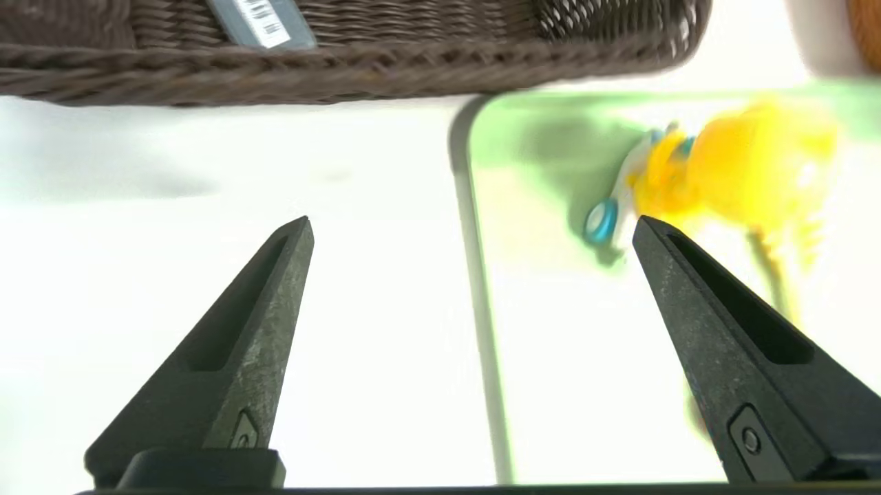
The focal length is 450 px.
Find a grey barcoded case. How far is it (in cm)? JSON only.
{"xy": [261, 21], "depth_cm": 22.3}
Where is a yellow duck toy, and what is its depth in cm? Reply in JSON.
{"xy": [729, 171], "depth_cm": 18.3}
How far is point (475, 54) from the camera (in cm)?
17.0
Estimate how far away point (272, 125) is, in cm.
25.2
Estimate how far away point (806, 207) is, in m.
0.175
